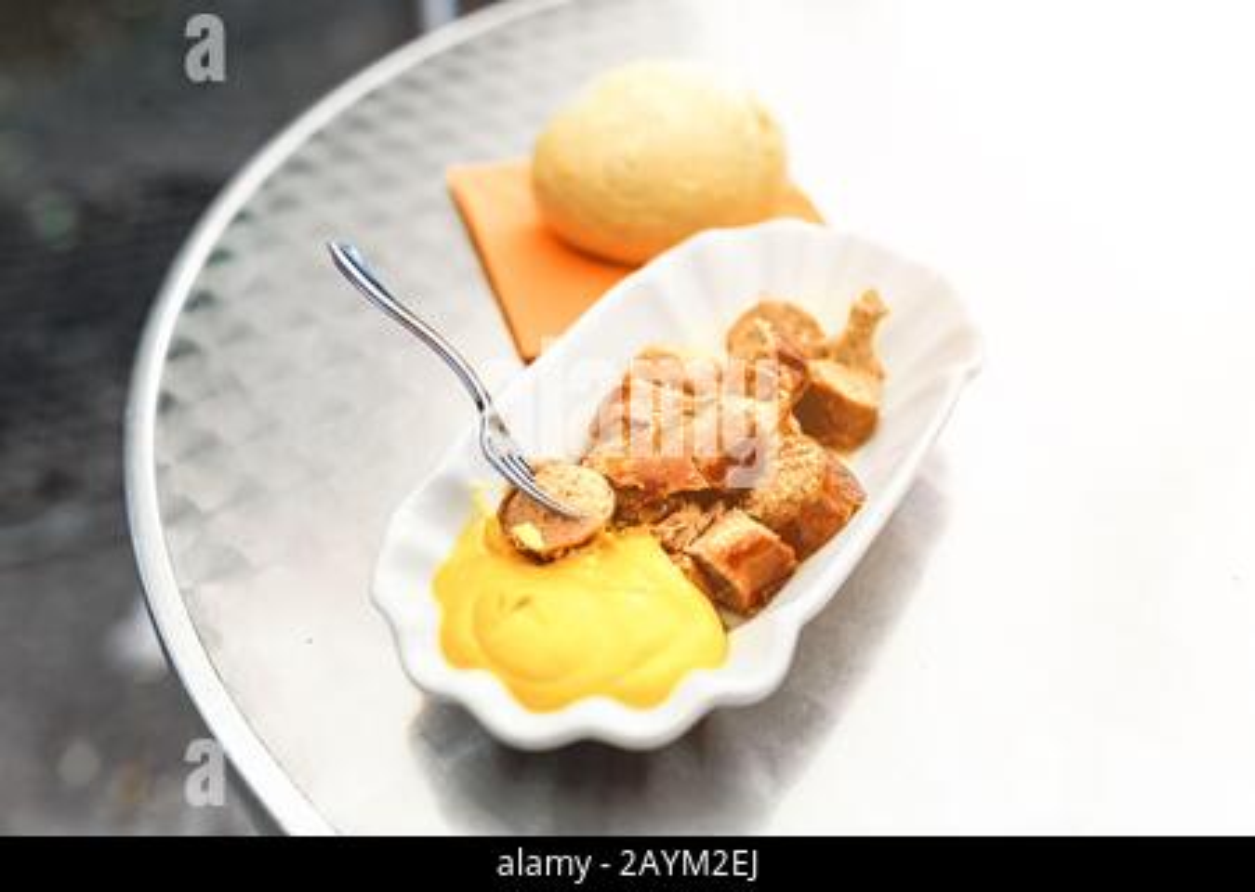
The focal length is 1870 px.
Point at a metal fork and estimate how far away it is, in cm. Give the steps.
Pixel: (464, 372)
Opposite edges: (341, 243), (570, 517)
Span in the image = sqrt((570 - 341)**2 + (517 - 243)**2) = 357 px
True span ~ 10.4 cm
Distance from the camera = focal length * true span / span in the image = 1870 * 10.4 / 357 = 54.5 cm
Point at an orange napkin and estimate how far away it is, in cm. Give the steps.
Pixel: (539, 255)
Opposite edges: (475, 246), (821, 221)
Span in the image = sqrt((821 - 475)**2 + (246 - 221)**2) = 347 px
True span ~ 12.8 cm
Distance from the camera = focal length * true span / span in the image = 1870 * 12.8 / 347 = 69.0 cm
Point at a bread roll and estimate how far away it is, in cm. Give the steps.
Pixel: (656, 160)
Opposite edges: (534, 185), (782, 137)
Span in the image = sqrt((782 - 534)**2 + (185 - 137)**2) = 253 px
True span ~ 9.1 cm
Distance from the camera = focal length * true span / span in the image = 1870 * 9.1 / 253 = 67.3 cm
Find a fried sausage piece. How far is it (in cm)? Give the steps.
Pixel: (846, 383)
Opposite edges: (829, 447), (871, 291)
Span in the image = sqrt((871 - 829)**2 + (447 - 291)**2) = 162 px
True span ~ 5.1 cm
Distance from the camera = focal length * true span / span in the image = 1870 * 5.1 / 162 = 58.9 cm
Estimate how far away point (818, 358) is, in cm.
60.7
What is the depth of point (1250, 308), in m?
0.678
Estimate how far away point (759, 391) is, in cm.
57.4
